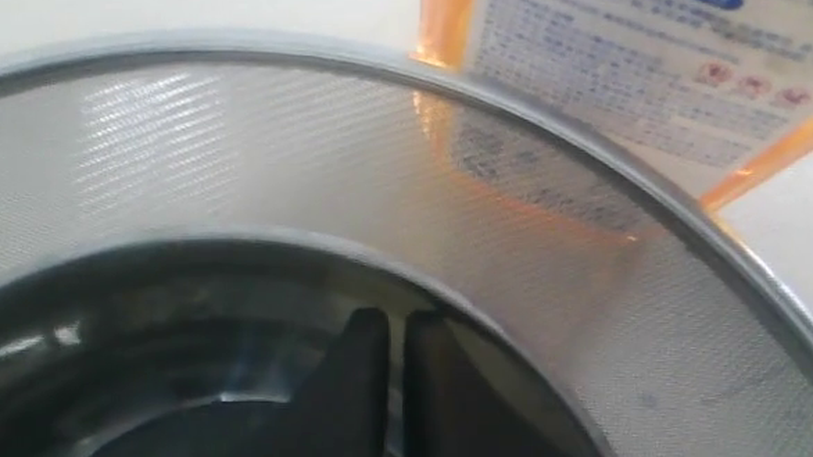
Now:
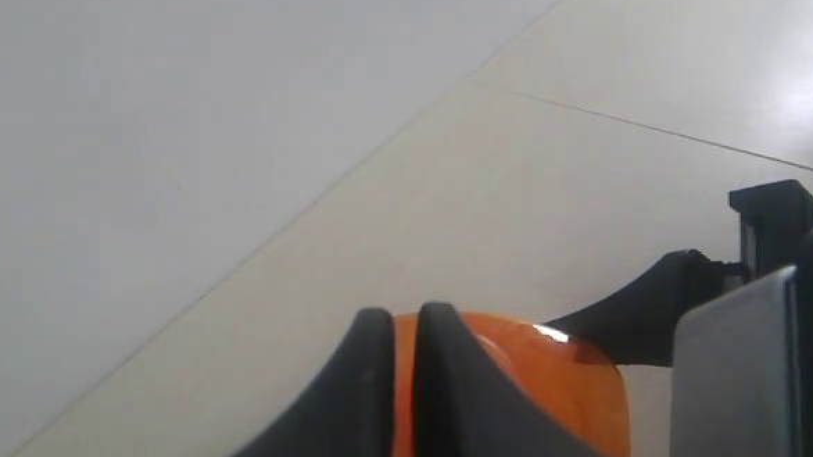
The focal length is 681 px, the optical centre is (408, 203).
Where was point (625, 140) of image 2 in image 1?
out of view
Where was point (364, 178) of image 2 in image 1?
out of view
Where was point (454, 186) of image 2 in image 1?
out of view
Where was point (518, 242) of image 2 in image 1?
out of view
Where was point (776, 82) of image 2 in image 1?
out of view
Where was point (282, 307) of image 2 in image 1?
out of view
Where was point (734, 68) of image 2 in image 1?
out of view
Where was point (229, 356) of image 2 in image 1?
out of view
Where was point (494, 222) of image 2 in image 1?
out of view
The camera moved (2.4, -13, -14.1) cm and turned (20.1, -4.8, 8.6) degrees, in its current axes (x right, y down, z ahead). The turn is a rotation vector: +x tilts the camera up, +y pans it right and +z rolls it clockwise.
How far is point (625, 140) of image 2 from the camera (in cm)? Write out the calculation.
Same point in image 1: out of view, so can't triangulate
Depth by eye ≈ 59.6 cm
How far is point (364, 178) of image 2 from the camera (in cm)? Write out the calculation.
Same point in image 1: out of view, so can't triangulate
Depth by eye ≈ 57.9 cm
